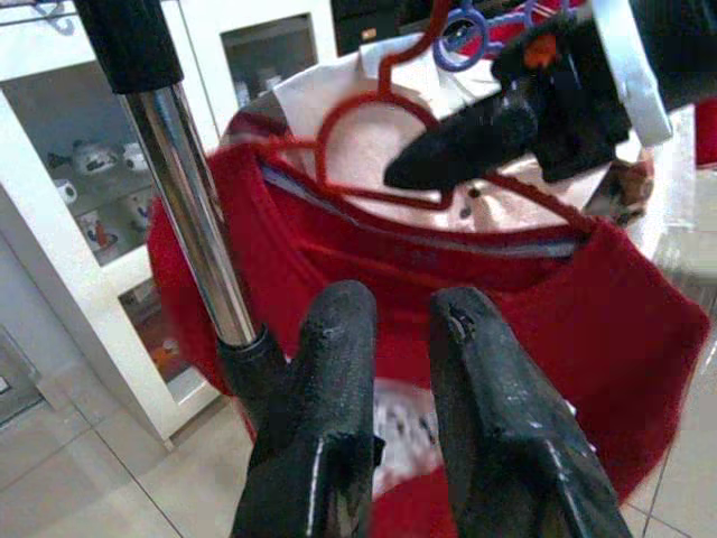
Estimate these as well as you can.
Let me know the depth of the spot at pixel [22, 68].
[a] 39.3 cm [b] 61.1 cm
b
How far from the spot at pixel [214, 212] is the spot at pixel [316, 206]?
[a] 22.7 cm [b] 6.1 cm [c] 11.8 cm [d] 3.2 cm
c
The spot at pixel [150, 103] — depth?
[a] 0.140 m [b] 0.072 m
a
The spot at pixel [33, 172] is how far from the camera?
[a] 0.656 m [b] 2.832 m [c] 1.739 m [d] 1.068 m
a
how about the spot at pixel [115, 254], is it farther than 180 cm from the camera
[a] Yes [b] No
b
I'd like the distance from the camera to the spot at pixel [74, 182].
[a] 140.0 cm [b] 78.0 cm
b
